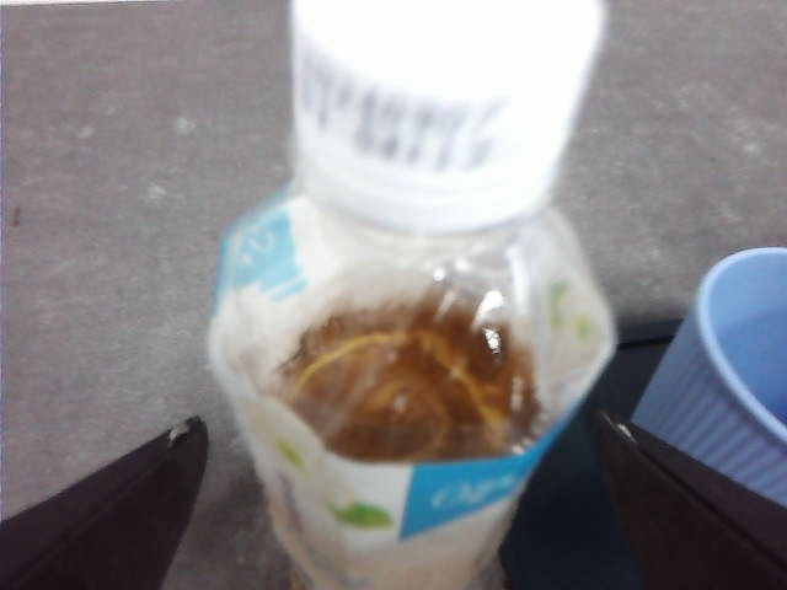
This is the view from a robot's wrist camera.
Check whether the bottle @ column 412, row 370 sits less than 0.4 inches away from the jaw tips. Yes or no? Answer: No.
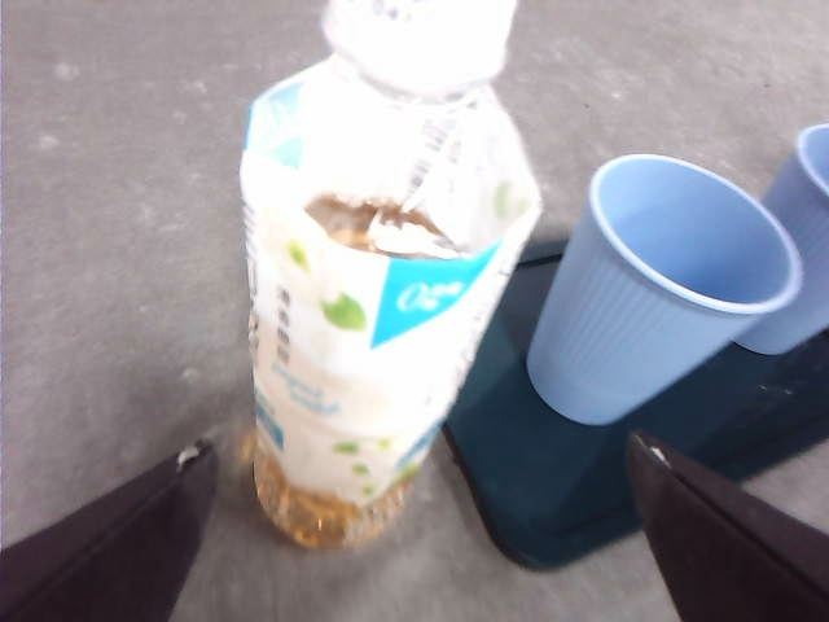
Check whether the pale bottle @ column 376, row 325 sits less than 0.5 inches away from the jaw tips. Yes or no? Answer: No.
